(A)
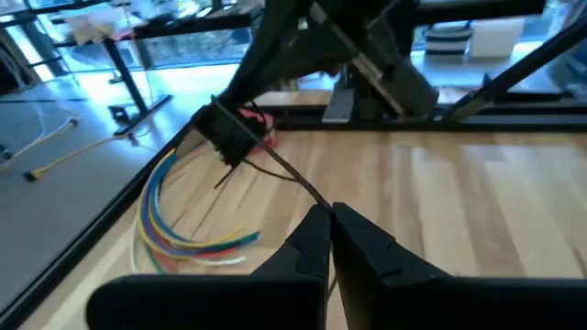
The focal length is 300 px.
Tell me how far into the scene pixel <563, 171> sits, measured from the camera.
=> 41 centimeters.
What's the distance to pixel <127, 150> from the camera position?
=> 242 centimeters.
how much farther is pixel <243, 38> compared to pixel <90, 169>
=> 119 centimeters.
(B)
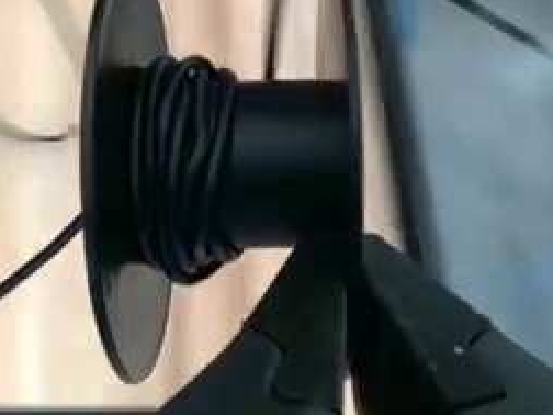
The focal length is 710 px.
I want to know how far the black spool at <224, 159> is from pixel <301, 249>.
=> 3 centimeters.
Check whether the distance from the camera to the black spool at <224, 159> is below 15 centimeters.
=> Yep.
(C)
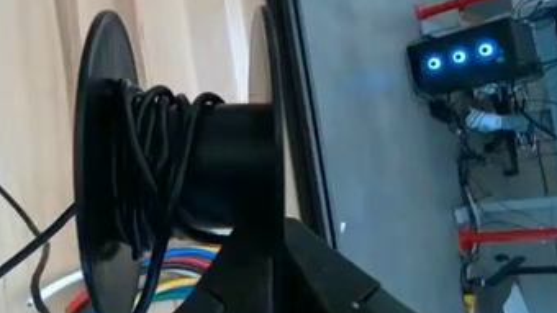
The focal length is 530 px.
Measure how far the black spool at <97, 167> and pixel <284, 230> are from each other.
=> 4 centimeters.
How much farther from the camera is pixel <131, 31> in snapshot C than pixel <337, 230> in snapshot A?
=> 23 centimeters.
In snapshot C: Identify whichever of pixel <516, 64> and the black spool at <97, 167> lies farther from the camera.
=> Pixel <516, 64>.
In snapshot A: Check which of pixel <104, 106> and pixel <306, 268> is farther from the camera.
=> Pixel <104, 106>.
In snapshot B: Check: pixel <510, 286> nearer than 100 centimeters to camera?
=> Nope.
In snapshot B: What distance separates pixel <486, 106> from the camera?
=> 244 centimeters.
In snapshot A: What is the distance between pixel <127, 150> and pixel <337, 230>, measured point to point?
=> 273 centimeters.
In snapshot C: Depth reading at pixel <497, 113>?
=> 340 centimeters.
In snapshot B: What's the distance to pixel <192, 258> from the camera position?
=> 12 centimeters.
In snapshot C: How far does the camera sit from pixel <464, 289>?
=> 298 centimeters.
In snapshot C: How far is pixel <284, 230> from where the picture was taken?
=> 9 centimeters.
